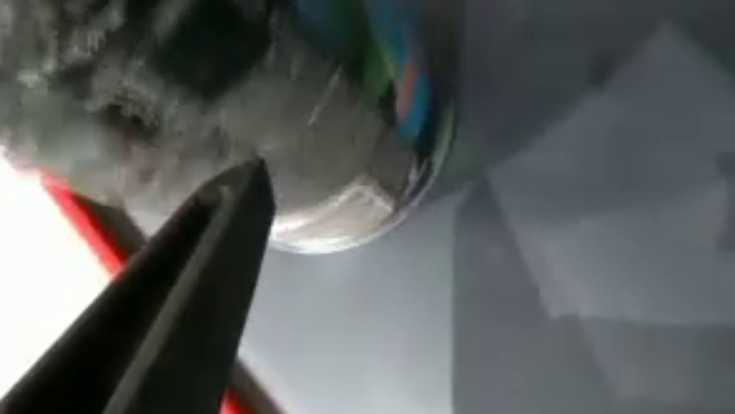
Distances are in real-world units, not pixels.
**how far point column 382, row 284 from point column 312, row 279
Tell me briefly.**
It's about 1.9 centimeters.

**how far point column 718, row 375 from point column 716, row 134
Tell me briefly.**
It's about 6.5 centimeters.

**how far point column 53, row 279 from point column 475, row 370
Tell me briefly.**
It's about 12.3 centimeters.

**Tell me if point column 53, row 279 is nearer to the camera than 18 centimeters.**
no

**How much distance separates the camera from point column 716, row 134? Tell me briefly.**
Point column 716, row 134 sits about 21.0 centimeters away.

